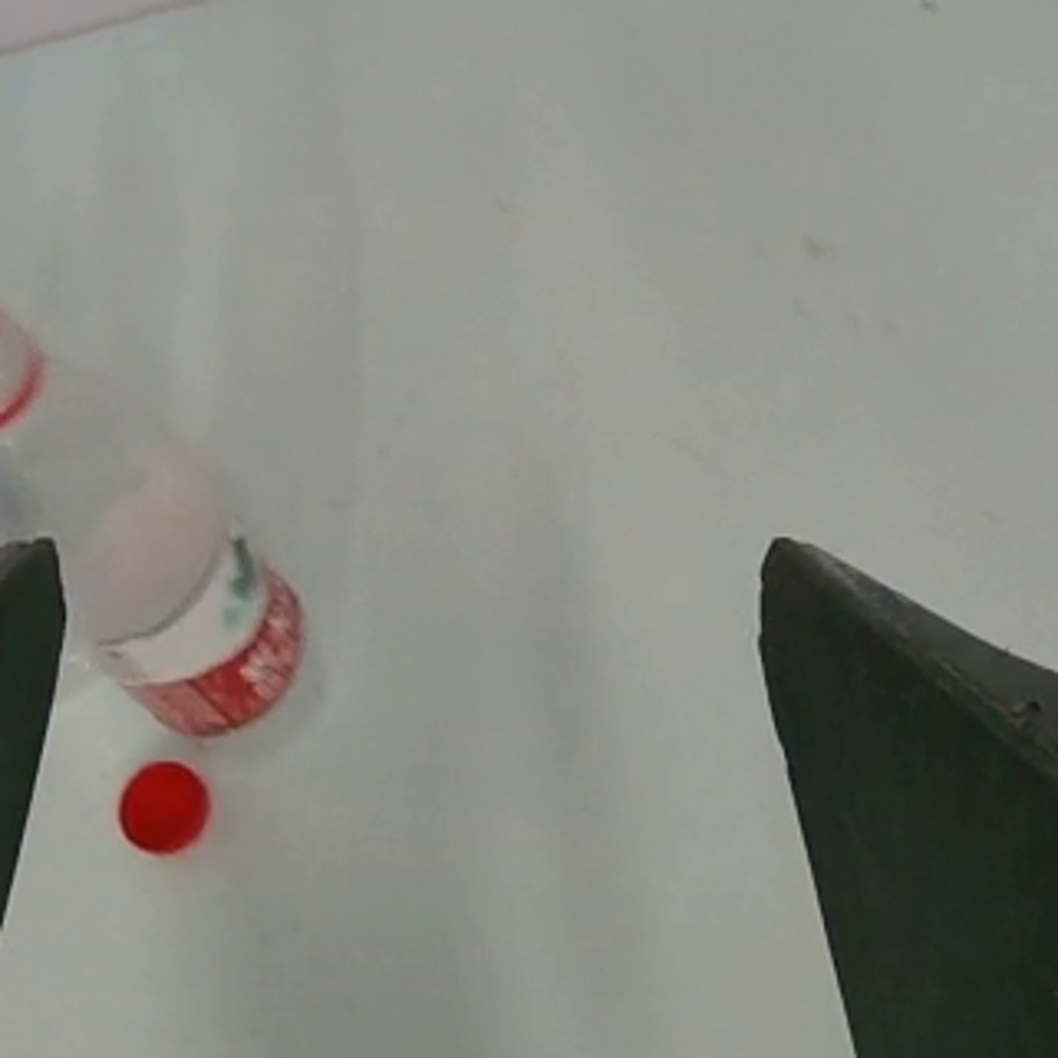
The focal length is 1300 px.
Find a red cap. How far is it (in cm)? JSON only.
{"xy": [163, 805], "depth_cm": 45.4}
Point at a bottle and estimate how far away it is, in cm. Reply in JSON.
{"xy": [186, 617], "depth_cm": 36.4}
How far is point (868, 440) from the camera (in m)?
0.46
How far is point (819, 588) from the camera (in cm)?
12.9
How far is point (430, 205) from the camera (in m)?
0.57
